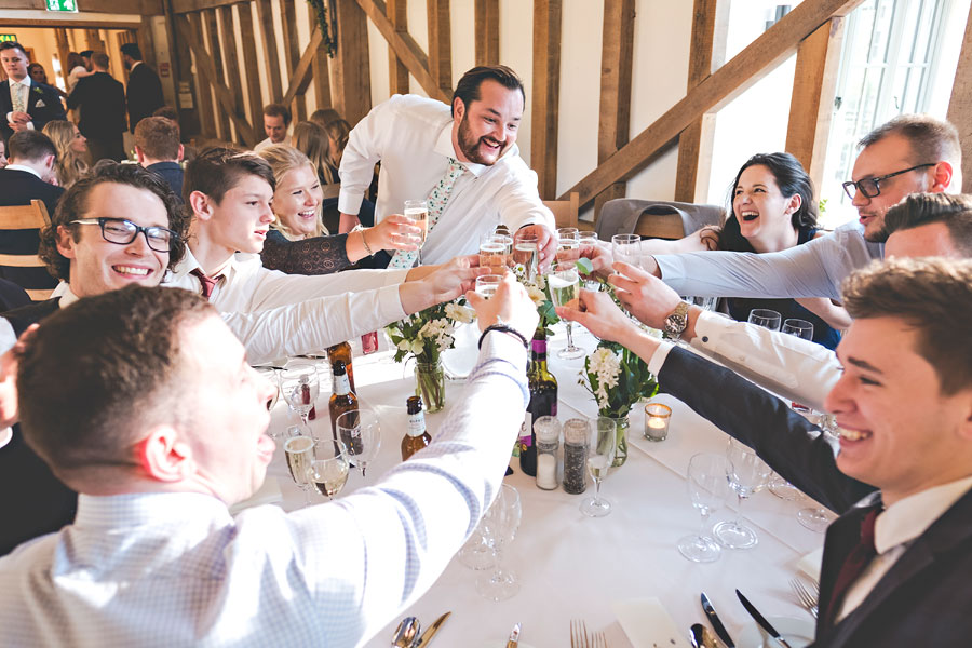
Report the depth value at the brown glass bottle at 341,401. Give it in m.
Answer:
1.46
the depth at the point at 880,336 in m?
Answer:
0.82
Give the depth of the drinking glass at 499,541 relative to the camera. Give it in m.
Answer:
1.08
Tell me how far into the scene the maroon tie at 853,564 sits, measured from the camera. Give it in m.
Answer:
0.85
camera to the wine bottle at 537,402 distance pls
Give it in m.
Answer:
1.34
Give me the range from the camera to the point at 928,165. Give it in m.
Answer:
1.66
What's the spatial distance between the brown glass bottle at 341,401 and the wine bottle at 537,402 in m?
Answer:
0.40
Tell me the distance between the camera and the point at 211,173. Give it in m.
Answer:
1.72
